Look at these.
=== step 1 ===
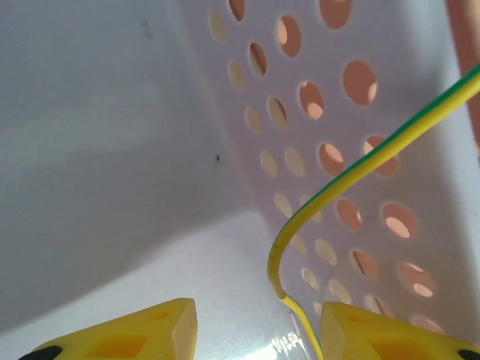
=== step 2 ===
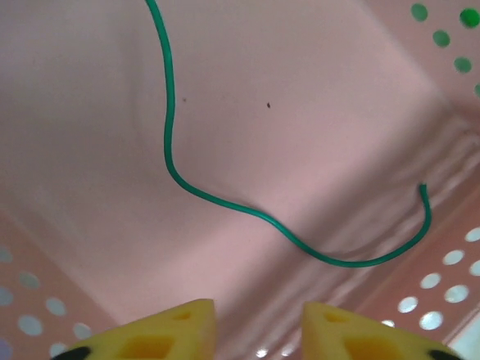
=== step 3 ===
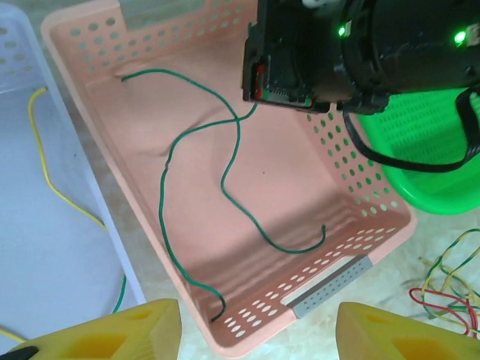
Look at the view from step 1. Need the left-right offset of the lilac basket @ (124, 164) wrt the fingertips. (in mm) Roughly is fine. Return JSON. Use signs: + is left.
{"left_mm": 45}
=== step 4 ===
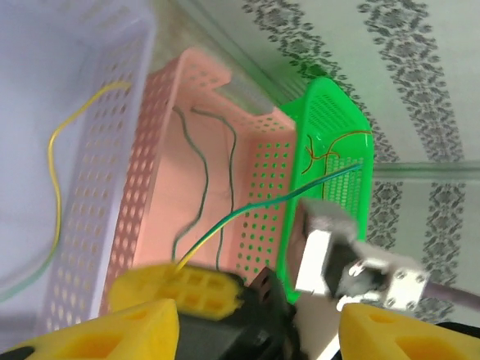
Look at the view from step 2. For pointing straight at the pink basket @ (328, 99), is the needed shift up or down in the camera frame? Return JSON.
{"estimate": "up"}
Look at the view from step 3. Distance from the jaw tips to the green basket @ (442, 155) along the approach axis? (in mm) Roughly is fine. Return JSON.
{"estimate_mm": 325}
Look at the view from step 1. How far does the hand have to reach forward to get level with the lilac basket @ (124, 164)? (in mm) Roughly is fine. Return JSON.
{"estimate_mm": 32}
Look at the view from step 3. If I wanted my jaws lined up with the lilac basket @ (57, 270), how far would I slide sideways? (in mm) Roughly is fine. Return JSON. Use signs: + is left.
{"left_mm": 178}
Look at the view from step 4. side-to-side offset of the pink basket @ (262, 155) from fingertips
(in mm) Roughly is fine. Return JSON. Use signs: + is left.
{"left_mm": -5}
